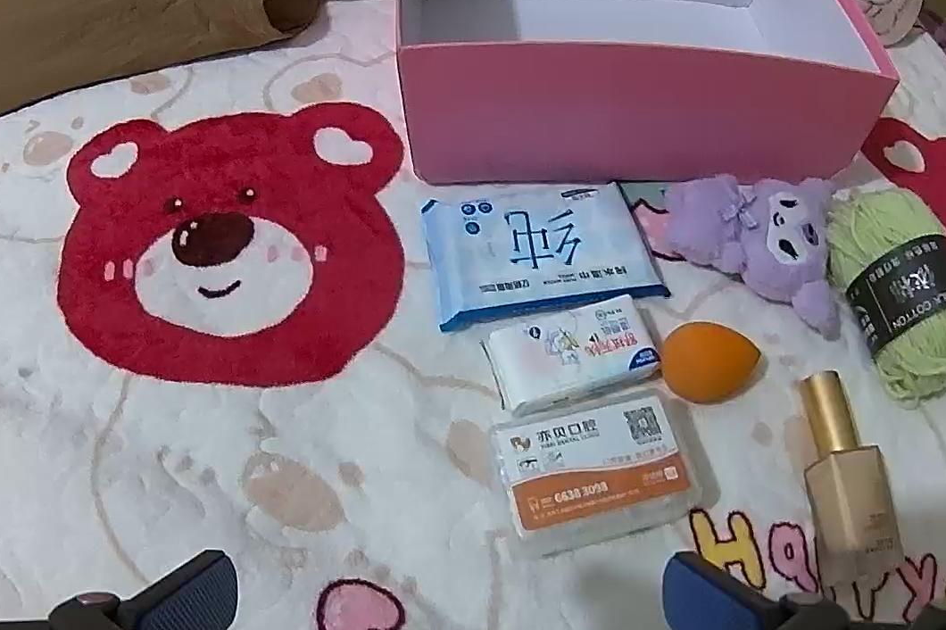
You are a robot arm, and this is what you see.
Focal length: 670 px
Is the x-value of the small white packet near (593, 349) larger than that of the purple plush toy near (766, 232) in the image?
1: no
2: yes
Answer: 1
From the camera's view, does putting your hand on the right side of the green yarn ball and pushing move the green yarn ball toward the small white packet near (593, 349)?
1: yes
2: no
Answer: 1
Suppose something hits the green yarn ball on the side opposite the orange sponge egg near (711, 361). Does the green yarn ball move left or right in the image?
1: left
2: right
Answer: 1
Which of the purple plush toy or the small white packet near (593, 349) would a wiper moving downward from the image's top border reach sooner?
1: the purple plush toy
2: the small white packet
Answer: 1
